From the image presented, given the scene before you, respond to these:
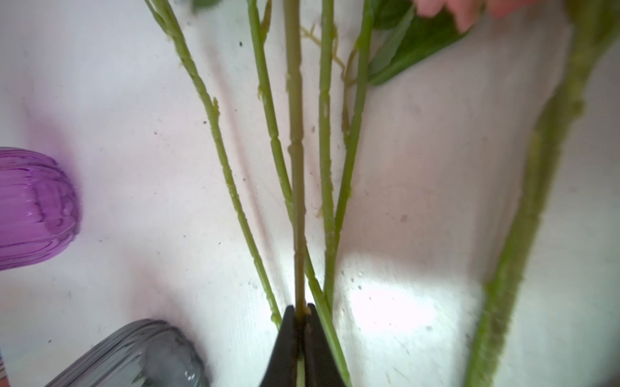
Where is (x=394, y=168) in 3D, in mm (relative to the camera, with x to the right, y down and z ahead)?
(47, -11, 105)

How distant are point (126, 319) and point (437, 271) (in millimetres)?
270

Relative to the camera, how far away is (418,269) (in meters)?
0.107

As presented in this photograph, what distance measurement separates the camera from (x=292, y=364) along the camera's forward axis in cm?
6.3

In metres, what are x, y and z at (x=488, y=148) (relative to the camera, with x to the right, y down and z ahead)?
(0.080, -0.017, 0.091)

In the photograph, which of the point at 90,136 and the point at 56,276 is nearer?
the point at 90,136

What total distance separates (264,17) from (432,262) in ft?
0.490

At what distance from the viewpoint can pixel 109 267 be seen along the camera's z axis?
0.694 ft

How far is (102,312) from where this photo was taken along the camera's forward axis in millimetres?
227

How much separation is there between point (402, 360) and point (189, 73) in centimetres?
20.6

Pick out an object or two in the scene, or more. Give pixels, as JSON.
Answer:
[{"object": "single stem", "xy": [294, 168]}]

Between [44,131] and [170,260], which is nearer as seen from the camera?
[170,260]

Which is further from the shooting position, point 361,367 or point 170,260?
point 170,260

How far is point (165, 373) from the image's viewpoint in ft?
0.489

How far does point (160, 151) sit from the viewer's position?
16.4 cm

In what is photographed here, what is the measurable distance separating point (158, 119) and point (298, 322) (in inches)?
6.38

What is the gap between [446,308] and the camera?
10.4 centimetres

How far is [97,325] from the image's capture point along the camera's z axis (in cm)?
23.6
